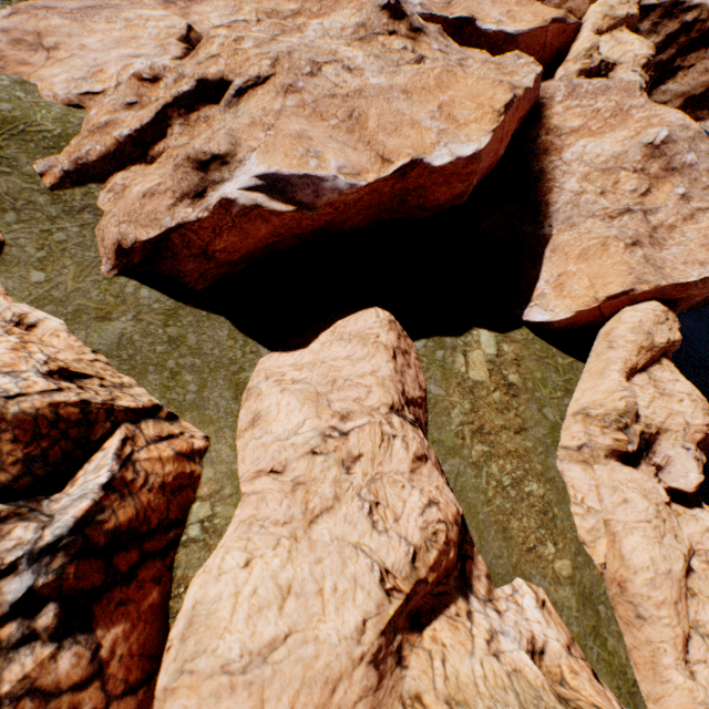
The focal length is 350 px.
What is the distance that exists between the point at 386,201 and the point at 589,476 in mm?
20775

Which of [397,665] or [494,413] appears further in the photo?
[494,413]

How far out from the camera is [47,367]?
42.1 ft

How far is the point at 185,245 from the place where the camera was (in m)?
19.0

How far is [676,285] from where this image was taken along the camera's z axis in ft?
78.4

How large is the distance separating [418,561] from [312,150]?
20.8 metres

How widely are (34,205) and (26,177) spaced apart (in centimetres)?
198

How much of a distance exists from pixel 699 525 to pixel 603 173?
28.6 metres

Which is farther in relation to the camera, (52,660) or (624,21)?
(624,21)

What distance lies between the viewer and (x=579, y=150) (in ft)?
111

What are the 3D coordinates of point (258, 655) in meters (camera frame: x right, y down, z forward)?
(-2.94, 9.23, 10.88)

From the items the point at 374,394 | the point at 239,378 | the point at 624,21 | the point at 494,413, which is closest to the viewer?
the point at 374,394

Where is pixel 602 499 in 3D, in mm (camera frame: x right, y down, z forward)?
(13478, 7870, 19297)

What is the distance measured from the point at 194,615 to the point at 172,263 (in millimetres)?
16487

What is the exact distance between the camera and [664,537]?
17828mm

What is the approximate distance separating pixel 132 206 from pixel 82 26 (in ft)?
69.3

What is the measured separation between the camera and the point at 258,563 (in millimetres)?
12586

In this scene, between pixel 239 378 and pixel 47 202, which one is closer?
pixel 239 378

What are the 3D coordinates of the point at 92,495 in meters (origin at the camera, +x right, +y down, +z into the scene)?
(-8.01, 4.32, 10.84)

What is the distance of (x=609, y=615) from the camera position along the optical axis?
676 inches

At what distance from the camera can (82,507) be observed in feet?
34.3

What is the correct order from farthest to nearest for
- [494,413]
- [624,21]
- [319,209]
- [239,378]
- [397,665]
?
[624,21]
[494,413]
[319,209]
[239,378]
[397,665]

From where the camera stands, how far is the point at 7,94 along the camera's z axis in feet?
72.5
